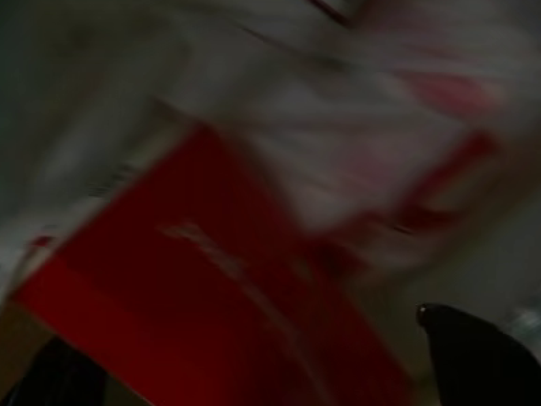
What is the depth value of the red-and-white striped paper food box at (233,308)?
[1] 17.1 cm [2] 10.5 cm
2

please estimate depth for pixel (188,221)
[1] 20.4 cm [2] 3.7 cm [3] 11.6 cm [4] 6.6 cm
3

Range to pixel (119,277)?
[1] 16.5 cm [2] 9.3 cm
2

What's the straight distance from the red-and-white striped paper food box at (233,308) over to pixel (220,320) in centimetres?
0.6 cm.

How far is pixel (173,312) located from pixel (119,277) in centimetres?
1.1 cm.

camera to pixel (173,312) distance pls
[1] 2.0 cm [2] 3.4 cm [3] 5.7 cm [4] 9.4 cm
4

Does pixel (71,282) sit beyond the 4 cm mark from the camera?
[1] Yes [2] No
1

